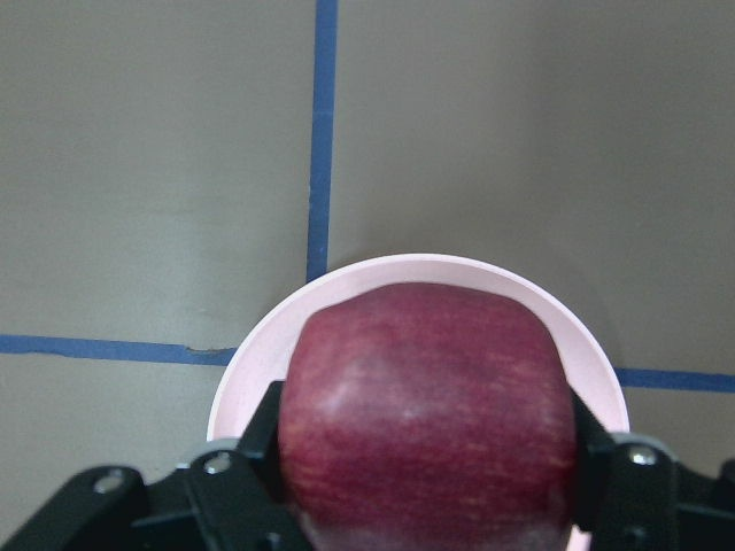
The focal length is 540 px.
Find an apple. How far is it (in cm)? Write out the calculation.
Pixel: (427, 418)
Endpoints: (279, 416), (572, 416)
Size in pixels = 572 - 279 = 293 px
Physical size ~ 6.6 cm
Depth = focal length * physical size / size in pixels = 540 * 6.6 / 293 = 12.2 cm
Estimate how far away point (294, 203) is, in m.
0.26
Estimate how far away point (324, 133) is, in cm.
25.1
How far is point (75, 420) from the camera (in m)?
0.28
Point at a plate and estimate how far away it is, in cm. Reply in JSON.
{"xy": [258, 362], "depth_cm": 25.0}
